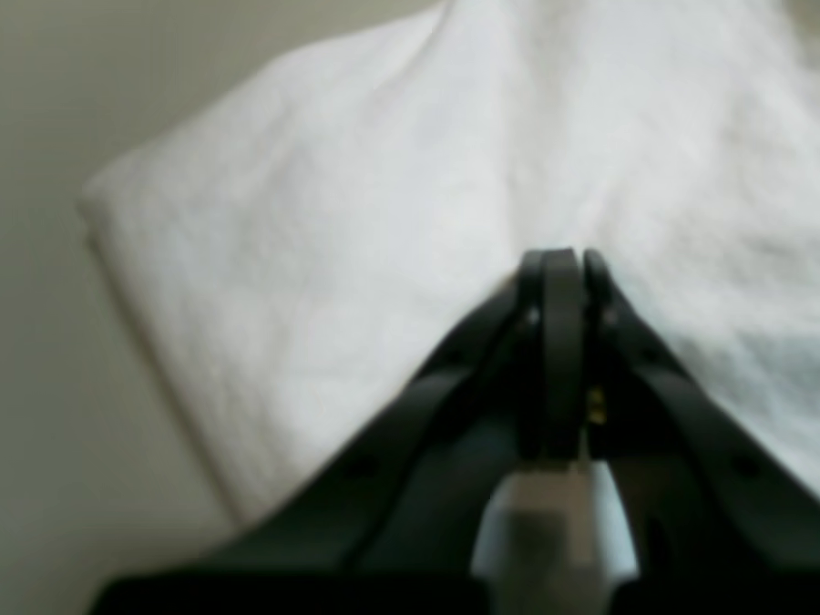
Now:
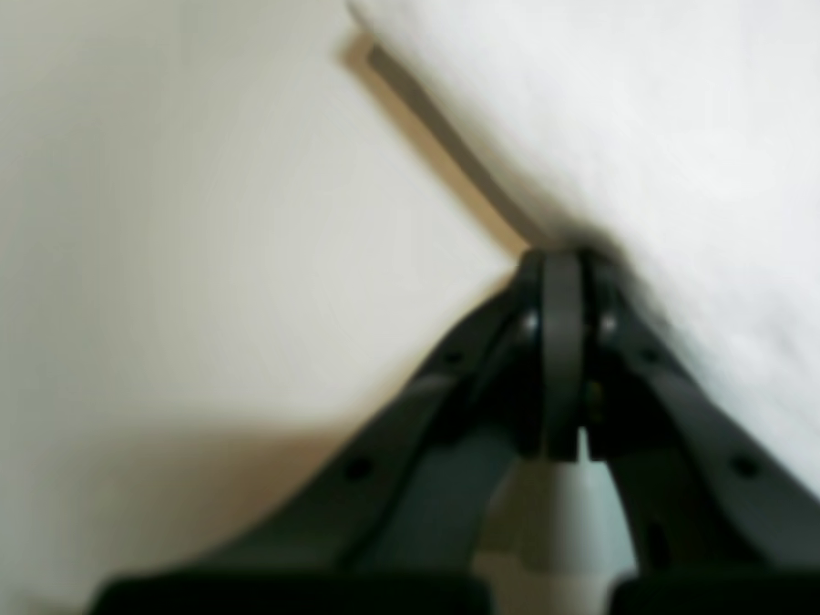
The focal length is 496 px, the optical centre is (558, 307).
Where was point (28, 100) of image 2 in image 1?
out of view
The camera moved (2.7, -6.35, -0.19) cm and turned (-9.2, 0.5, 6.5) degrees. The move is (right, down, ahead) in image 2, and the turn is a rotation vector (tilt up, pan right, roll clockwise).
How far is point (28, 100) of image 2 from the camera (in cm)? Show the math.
In image 1: out of view, so can't triangulate
Depth by eye ≈ 13.6 cm
